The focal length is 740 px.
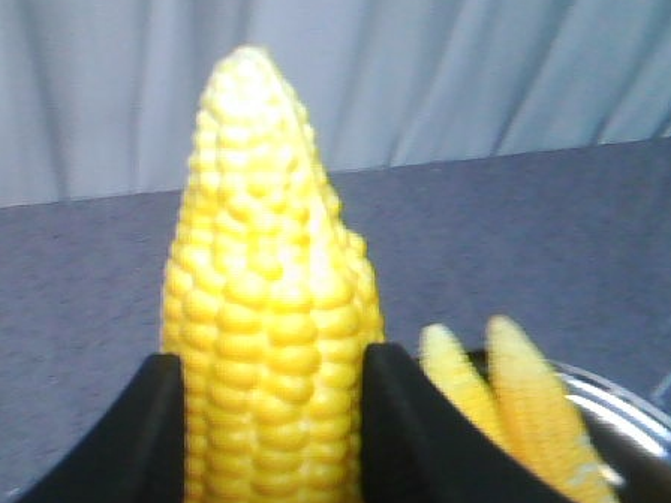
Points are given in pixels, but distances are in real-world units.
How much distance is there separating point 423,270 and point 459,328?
0.220 feet

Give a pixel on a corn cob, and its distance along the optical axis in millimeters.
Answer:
(262, 229), 108 millimeters

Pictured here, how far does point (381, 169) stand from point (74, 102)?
321 millimetres

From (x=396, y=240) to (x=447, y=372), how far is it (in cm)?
29.5

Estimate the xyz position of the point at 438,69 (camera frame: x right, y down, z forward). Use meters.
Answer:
(0.093, -0.166, 0.680)

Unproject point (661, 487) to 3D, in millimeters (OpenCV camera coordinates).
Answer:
(173, 126, 427)

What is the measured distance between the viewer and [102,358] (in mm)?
540

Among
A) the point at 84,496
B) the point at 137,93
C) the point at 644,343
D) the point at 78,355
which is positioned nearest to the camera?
the point at 84,496

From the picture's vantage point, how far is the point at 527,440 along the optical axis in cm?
40.1

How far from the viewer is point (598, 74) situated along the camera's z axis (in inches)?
31.39

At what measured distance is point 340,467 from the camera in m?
0.08

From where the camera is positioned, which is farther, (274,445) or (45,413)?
(45,413)

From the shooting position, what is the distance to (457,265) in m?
0.69

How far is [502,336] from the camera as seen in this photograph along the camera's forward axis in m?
0.45

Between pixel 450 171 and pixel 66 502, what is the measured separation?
741 mm

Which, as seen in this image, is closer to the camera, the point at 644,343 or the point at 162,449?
the point at 162,449

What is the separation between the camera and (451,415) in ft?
0.31

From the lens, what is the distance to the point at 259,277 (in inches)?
4.21
